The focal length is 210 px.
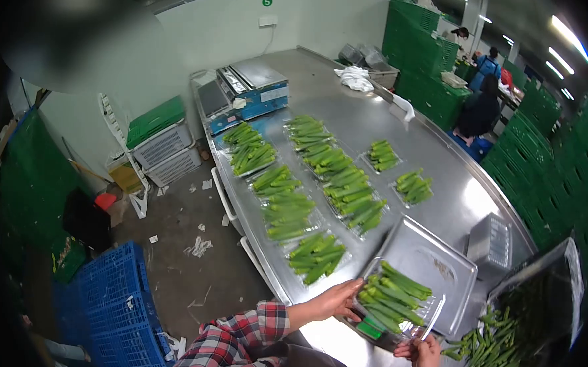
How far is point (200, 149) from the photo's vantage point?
6.149 ft

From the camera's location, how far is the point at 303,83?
140.3 centimetres

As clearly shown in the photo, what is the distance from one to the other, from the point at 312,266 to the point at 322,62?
144.0 cm

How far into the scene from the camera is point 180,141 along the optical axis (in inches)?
59.26

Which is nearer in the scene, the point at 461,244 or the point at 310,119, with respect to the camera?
the point at 461,244

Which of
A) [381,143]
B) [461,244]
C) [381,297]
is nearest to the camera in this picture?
[381,297]

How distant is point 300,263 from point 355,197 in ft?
0.849

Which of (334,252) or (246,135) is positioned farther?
(246,135)

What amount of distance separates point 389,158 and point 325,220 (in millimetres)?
382

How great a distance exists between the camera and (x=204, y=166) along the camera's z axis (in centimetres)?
182.0

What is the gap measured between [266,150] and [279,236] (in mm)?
338

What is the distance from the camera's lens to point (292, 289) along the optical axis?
50.9cm

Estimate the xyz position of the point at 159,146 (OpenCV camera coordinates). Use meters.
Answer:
(-1.122, -0.312, 1.416)

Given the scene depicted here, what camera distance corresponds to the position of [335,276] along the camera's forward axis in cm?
52.4

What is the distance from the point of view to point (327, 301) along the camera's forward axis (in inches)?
13.24

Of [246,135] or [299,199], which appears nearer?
[299,199]

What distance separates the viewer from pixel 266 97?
901mm

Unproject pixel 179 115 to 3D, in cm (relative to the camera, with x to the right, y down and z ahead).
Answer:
(-102.4, -60.6, 153.5)

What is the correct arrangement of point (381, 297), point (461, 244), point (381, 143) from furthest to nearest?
point (381, 143), point (461, 244), point (381, 297)

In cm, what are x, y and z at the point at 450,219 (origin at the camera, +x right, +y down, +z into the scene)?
(60.8, 13.9, 61.4)

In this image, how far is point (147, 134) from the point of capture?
126.4cm

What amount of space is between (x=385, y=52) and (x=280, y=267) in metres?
2.419

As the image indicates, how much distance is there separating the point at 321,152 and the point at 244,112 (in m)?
0.434
